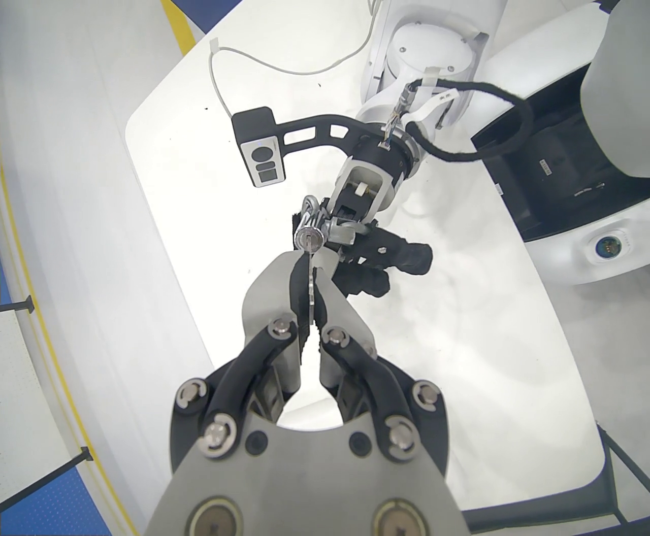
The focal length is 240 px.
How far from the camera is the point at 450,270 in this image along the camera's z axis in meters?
0.351

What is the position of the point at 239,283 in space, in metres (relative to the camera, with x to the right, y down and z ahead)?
(-0.142, 0.024, 0.483)

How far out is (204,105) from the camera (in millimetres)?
474

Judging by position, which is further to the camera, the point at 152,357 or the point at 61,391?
the point at 61,391

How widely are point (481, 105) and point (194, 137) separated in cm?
66.8

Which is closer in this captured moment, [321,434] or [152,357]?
[321,434]

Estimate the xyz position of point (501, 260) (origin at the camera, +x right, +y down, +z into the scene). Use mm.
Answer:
(265, -16, 327)

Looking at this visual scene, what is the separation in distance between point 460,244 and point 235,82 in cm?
49.1

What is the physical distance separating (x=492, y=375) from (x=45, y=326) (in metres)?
3.015

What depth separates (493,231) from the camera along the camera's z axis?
32.8 cm

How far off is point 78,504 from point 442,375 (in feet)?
10.058

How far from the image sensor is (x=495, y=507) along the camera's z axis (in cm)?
34.9

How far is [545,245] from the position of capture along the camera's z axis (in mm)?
530

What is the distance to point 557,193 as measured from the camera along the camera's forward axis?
1.845 ft

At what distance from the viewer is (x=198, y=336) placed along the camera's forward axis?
136.0 centimetres

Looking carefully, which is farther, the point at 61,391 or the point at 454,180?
the point at 61,391

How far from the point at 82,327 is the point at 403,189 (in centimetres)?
235.9

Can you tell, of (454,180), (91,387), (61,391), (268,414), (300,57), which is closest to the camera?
(268,414)

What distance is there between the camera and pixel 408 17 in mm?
206

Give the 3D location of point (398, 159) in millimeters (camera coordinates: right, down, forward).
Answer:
(75, -95, 204)

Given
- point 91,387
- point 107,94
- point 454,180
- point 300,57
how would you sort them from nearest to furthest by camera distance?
point 454,180, point 300,57, point 107,94, point 91,387

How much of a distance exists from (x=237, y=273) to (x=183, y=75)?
43.7 centimetres

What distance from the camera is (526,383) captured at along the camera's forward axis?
328 millimetres
